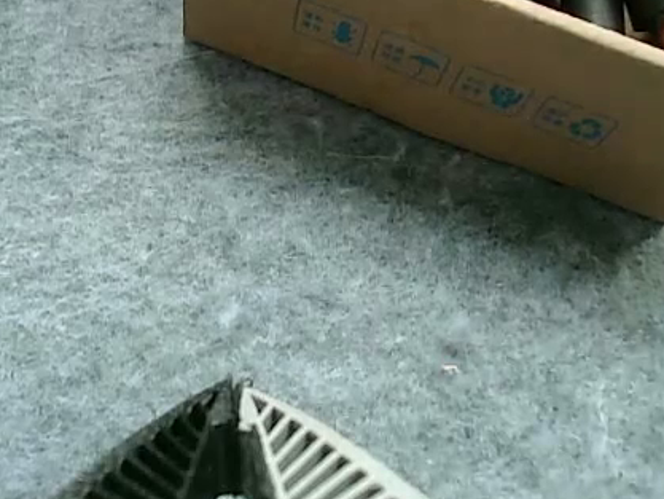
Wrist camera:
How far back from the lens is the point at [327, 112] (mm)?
about 209 millimeters
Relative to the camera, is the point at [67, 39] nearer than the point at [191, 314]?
no
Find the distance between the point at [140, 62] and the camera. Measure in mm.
about 206 millimeters
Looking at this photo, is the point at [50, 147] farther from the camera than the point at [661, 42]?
no
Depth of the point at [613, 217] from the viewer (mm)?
about 210 millimeters
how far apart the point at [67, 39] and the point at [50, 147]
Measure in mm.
about 37 millimeters
